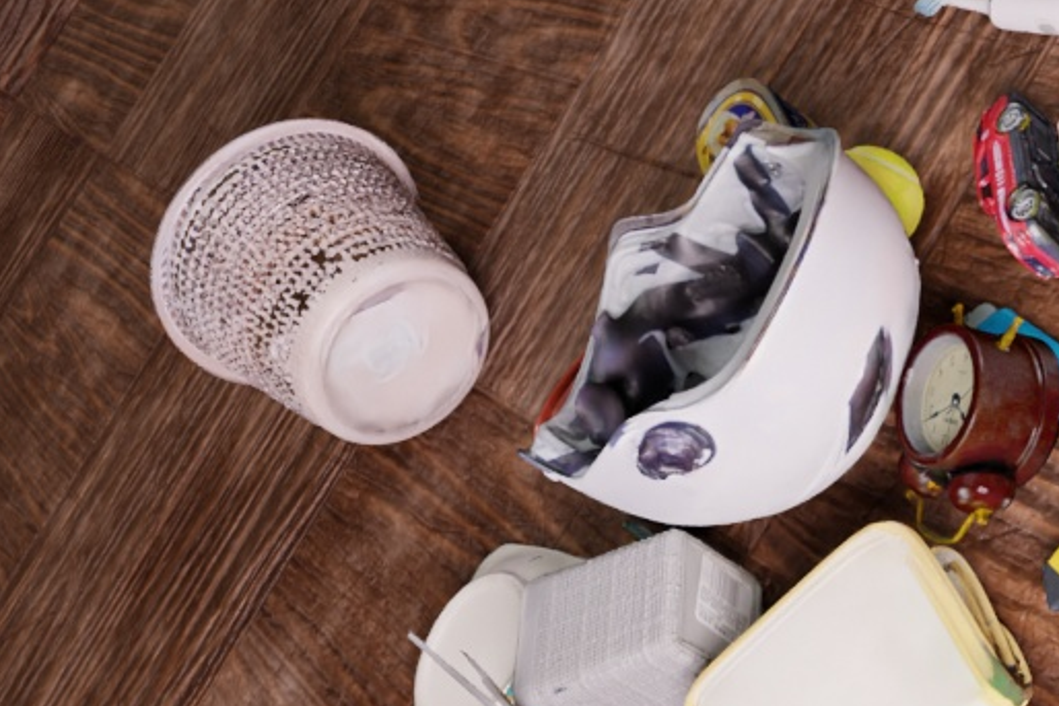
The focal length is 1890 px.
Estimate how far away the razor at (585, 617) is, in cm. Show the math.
Edges: (594, 556), (594, 705)
Actual size across the view ≈ 9.9 cm
Size in the image = 705 − 556 = 149 px
Distance = focal length × actual size ÷ size in the image = 1890 × 9.9 ÷ 149 = 125.6 cm
